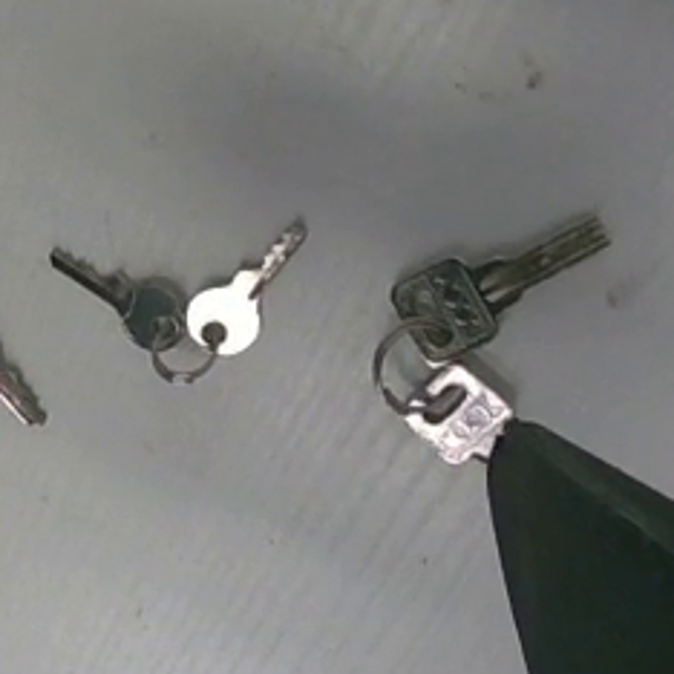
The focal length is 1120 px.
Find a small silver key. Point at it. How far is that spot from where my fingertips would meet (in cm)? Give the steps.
Where the fingertips would meet: pixel (183, 443), depth ≈ 14.9 cm
Small silver key: pixel (462, 300), depth ≈ 21.0 cm
Ahead = object depth - fingertip depth = 21.0 - 14.9 = 6.1 cm
Right of the fingertips ≈ 5.2 cm
Down from the fingertips ≈ -1.9 cm
Straight-line distance = √(ahead² + right² + down²) = √(6.1² + 5.2² + (-1.9)²) = 8.2 cm
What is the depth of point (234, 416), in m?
0.233
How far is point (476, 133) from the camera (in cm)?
20.4
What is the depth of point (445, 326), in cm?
21.2
